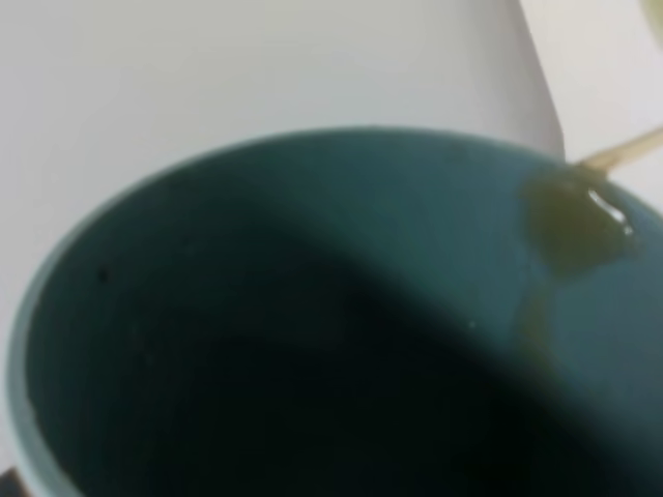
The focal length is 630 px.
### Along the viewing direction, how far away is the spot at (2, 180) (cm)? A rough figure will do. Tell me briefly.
Measured from the camera, the spot at (2, 180) is 27 cm away.

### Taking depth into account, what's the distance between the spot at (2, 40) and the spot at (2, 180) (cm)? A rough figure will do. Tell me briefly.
distance from the spot at (2, 40) to the spot at (2, 180) is roughly 6 cm

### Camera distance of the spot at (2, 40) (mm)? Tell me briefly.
The range from the camera to the spot at (2, 40) is 272 mm.

